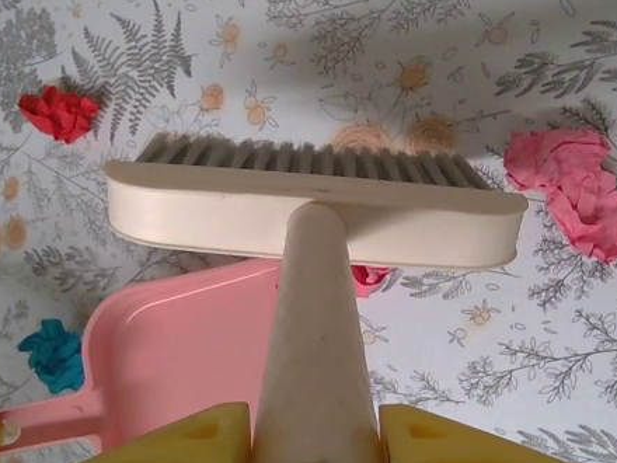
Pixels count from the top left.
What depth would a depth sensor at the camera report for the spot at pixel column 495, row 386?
285 millimeters
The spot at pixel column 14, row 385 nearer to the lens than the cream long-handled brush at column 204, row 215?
no
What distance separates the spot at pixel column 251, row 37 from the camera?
356 millimeters
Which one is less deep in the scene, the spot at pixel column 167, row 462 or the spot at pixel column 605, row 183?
the spot at pixel column 167, row 462
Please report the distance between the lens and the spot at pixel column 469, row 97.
292 millimeters
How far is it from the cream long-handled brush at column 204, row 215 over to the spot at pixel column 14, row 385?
376 millimeters
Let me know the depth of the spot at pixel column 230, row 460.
74 millimeters
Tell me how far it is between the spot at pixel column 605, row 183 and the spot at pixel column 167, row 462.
243 millimeters
